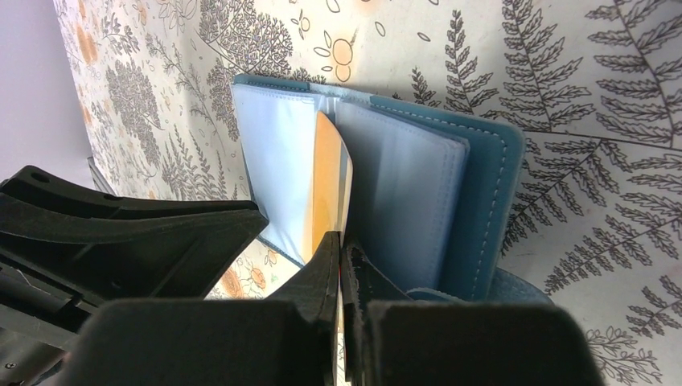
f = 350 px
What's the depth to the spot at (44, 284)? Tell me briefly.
About 14.9 cm.
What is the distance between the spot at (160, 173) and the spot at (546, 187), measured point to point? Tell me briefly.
That's roughly 34.8 cm.
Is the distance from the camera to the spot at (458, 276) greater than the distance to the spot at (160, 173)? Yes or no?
No
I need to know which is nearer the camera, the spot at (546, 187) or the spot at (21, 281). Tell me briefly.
The spot at (546, 187) is the nearer one.
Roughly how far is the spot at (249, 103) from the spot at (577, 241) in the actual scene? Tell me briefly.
About 15.6 cm.
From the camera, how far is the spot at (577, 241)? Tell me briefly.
Roughly 9.7 cm from the viewpoint.
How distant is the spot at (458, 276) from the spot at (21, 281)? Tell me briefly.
approx 17.7 cm
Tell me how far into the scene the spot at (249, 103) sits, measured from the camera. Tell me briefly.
That's 18.3 cm.
